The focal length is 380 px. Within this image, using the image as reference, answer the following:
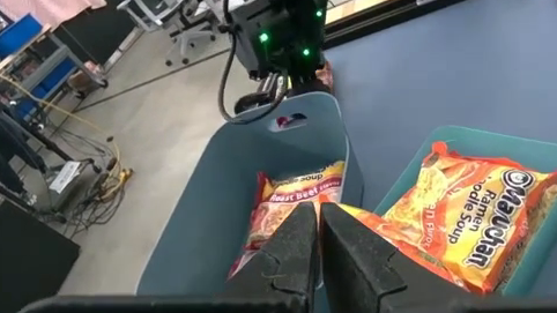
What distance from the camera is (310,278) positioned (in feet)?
0.21

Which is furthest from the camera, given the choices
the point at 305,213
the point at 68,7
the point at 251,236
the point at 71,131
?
the point at 68,7

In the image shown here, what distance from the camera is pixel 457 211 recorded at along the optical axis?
11.68 inches

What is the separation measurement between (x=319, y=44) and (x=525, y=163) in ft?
0.93

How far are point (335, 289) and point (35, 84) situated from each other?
5.19 meters

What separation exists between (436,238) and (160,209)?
7.307 feet

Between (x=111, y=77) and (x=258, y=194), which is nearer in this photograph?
(x=258, y=194)

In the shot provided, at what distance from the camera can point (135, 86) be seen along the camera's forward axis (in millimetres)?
4391

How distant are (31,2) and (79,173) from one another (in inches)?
128.50

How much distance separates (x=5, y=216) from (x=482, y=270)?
2584mm

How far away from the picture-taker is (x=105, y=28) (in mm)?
5523

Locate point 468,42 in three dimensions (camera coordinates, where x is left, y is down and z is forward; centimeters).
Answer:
(-27.7, -16.7, 53.7)

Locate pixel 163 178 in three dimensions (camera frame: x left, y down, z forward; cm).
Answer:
(78.5, 15.0, 256.8)

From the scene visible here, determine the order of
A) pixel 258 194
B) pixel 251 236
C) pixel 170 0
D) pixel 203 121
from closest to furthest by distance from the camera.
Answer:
pixel 251 236, pixel 258 194, pixel 203 121, pixel 170 0

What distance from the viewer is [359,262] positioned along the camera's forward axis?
0.07 m

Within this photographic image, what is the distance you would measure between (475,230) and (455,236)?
15 mm

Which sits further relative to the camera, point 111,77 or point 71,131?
point 111,77

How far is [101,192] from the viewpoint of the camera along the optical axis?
293.3cm

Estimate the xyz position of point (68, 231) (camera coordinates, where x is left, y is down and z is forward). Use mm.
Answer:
(1558, 558, 2787)

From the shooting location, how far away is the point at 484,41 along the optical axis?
20.51 inches

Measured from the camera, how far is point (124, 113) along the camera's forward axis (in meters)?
3.93

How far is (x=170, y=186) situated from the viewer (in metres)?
2.45
